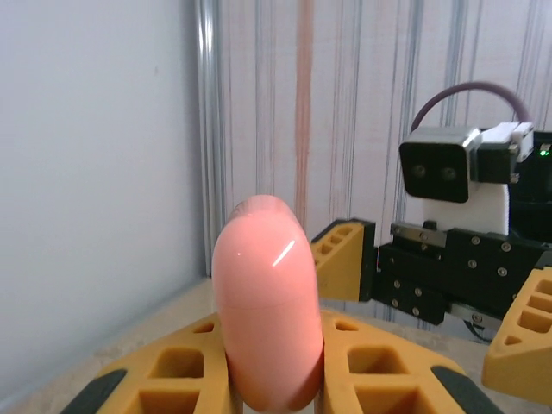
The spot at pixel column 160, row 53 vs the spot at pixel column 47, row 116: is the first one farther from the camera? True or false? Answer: True.
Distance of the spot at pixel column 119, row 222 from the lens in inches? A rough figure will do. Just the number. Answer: 29
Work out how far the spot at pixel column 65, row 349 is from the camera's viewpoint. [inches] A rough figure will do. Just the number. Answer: 26
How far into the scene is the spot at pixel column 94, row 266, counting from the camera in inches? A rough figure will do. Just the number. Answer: 27
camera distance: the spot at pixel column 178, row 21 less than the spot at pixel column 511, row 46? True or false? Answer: False.
